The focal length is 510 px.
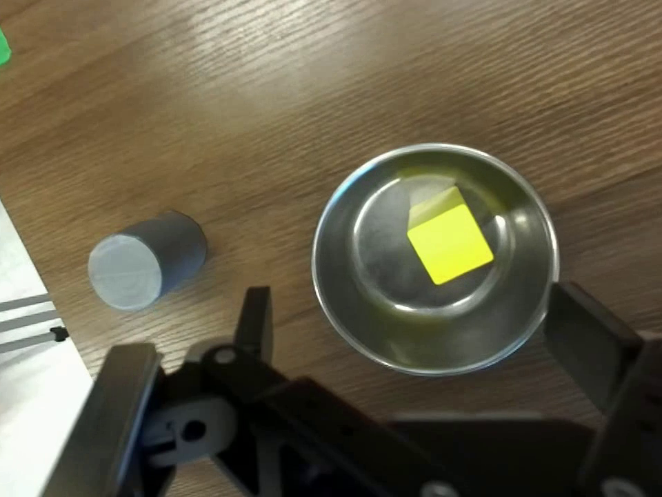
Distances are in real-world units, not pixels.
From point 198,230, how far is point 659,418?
28.1 centimetres

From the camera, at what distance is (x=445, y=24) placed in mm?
279

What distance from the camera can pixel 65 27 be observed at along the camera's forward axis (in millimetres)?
315

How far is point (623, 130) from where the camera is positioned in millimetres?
275

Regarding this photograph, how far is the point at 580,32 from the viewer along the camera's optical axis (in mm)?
268

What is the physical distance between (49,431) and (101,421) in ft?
4.79

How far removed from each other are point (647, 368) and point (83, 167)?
33.5 cm

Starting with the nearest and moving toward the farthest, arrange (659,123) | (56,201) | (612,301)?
(659,123)
(612,301)
(56,201)

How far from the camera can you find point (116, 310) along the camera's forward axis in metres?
0.36

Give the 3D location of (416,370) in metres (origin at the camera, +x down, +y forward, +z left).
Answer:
(0.067, 0.279, -0.047)

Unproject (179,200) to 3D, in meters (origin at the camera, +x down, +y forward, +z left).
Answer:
(-0.031, 0.329, 0.099)

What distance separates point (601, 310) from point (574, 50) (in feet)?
0.61

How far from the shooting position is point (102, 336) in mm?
367

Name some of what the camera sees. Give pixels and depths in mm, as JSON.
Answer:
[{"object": "yellow block", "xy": [451, 239], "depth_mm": 242}, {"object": "silver bowl", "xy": [385, 259], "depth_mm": 312}]

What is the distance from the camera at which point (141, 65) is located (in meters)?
0.31

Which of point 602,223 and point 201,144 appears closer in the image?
point 602,223

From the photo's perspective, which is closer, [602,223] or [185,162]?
[602,223]

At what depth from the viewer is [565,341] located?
0.15m
